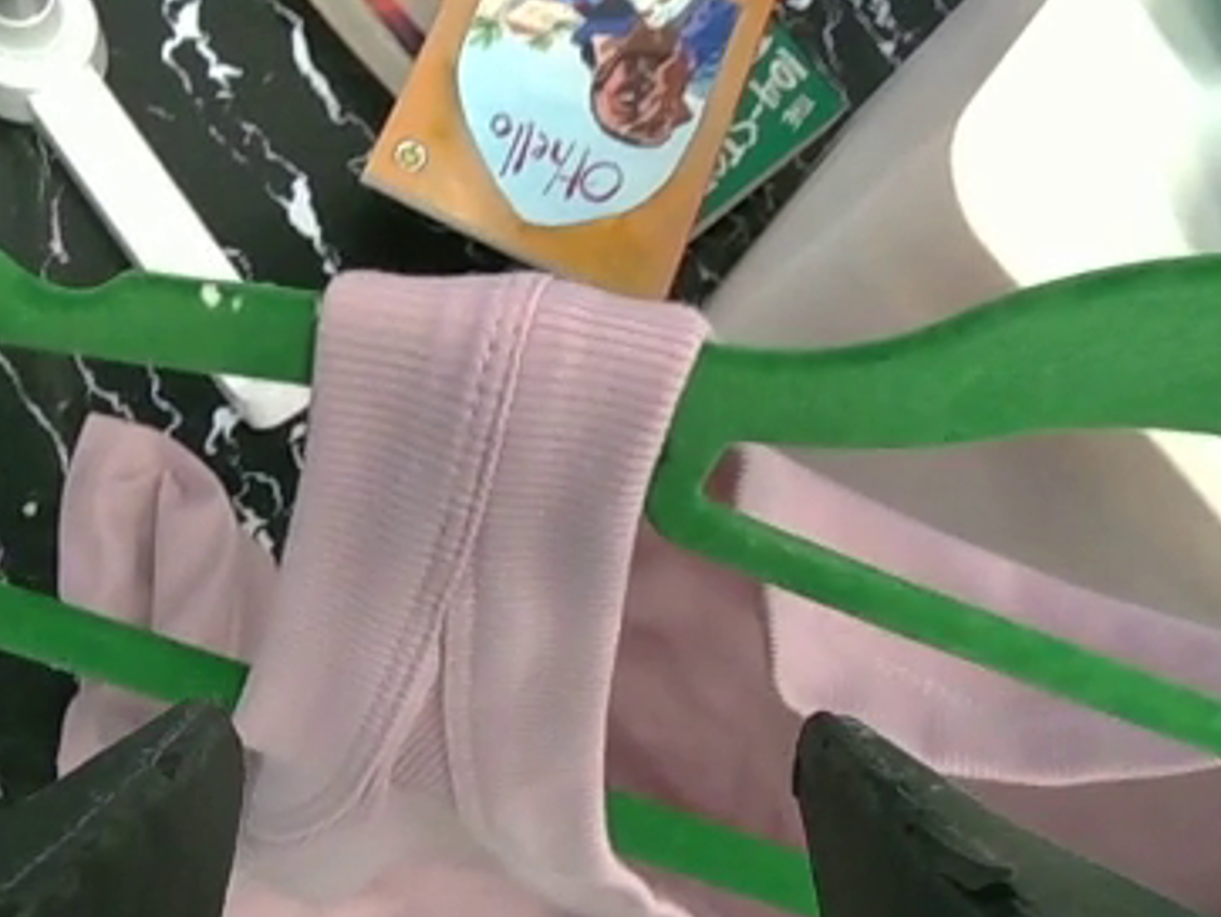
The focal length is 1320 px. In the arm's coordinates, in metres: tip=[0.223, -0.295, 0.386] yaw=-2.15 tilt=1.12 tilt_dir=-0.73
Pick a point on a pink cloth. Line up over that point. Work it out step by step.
Pink cloth: at (484, 648)
Going straight down, the gripper lands at: (465, 753)
Offset right in the picture ≈ 0.000 m
Offset up in the picture ≈ 0.012 m
Picture right, in the arm's axes = (cos(yaw), sin(yaw)) = (cos(-2.15), sin(-2.15)) = (-0.547, -0.837)
Picture up, in the arm's axes = (-sin(yaw), cos(yaw)) = (0.837, -0.547)
Move = offset right * picture right + offset up * picture up = 0.000 * (-0.547, -0.837) + 0.012 * (0.837, -0.547) = (0.010, -0.007) m
Target = tip + move = (0.223, -0.295) + (0.010, -0.007) = (0.233, -0.302) m
Length of the move = sqrt(0.010^2 + (-0.007)^2) = 0.012 m
Already lined up (within 0.02 m)? 0.012 < 0.02, so yes
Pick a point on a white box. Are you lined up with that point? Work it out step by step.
White box: at (1084, 126)
Going straight down, the gripper lands at: (465, 753)
Offset right in the picture ≈ 0.198 m
Offset up in the picture ≈ 0.189 m
Picture right, in the arm's axes = (cos(yaw), sin(yaw)) = (cos(-2.15), sin(-2.15)) = (-0.547, -0.837)
Picture up, in the arm's axes = (-sin(yaw), cos(yaw)) = (0.837, -0.547)
Move = offset right * picture right + offset up * picture up = 0.198 * (-0.547, -0.837) + 0.189 * (0.837, -0.547) = (0.050, -0.269) m
Target = tip + move = (0.223, -0.295) + (0.050, -0.269) = (0.273, -0.564) m
Length of the move = sqrt(0.050^2 + (-0.269)^2) = 0.274 m
Lined up (within 0.02 m)? 0.274 >= 0.02, so no
